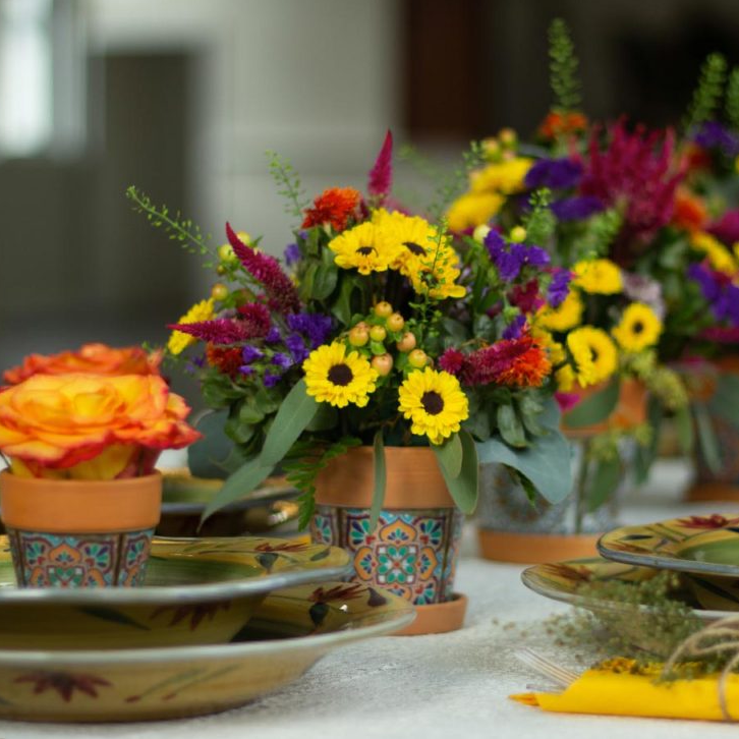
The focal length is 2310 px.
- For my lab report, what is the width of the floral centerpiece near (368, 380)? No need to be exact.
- about 0.3m
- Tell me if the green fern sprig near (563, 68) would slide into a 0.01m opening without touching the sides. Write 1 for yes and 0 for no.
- 0
